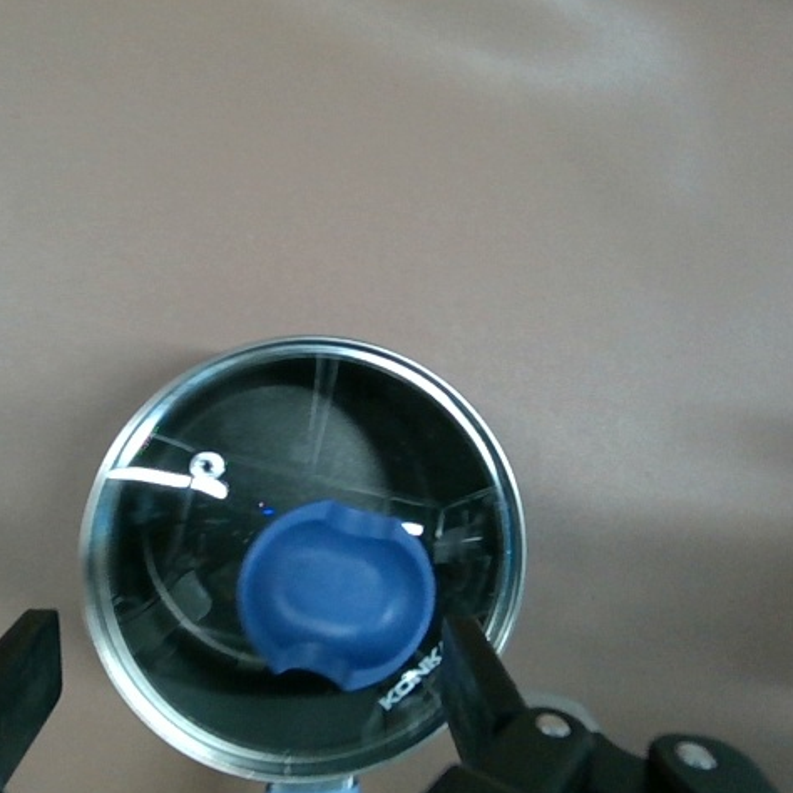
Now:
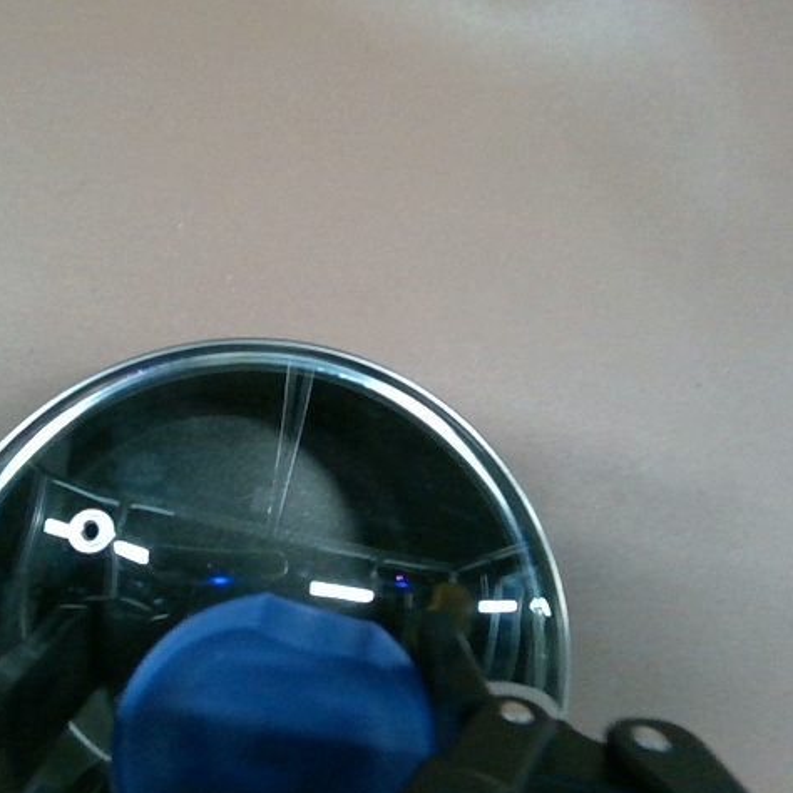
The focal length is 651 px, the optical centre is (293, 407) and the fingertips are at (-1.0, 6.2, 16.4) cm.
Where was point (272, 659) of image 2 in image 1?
[334, 539]
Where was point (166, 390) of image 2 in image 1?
[246, 370]
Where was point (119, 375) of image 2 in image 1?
[216, 364]
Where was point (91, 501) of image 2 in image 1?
[192, 452]
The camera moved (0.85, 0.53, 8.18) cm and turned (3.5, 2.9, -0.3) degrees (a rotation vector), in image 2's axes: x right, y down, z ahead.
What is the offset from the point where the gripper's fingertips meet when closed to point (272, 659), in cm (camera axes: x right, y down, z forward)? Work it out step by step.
Match in image 1: (334, 539)
Lens distortion: small
Without the rotation = (334, 539) rotated by (-3.5, -2.9, 0.3) degrees = (301, 581)
Parallax in y = 581 − 659 = -78 px
Pixels from centre = 581 − 407 = 174 px
Depth = (focal length × move down − pixels from centre × move ahead) / parallax = (651 × 0.53 − 174 × 8.18) / (-78) = (345.03 − 1423.32) / (-78) = -1078.29 / (-78) = 13.8 cm
Right of the camera = (x − centre x) × depth / focal length = (272 − 293) × 13.8 / 651 = -0.4 cm
Down from the camera = (y − centre y) × depth / focal length = (659 − 407) × 13.8 / 651 = 5.3 cm
From the fingertips = (right, down, depth) − fingertips = (-0.4, 5.3, 13.8) − (-1.0, 6.2, 16.4) = (0.6, -0.9, -2.6) cm
Between the fingers? maybe
